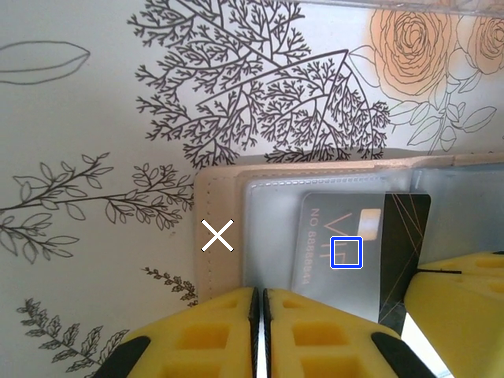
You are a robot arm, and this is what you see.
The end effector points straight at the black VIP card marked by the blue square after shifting three centimetres right and one centimetre up.
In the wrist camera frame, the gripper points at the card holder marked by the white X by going up.
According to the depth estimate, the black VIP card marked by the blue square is ten centimetres from the camera.
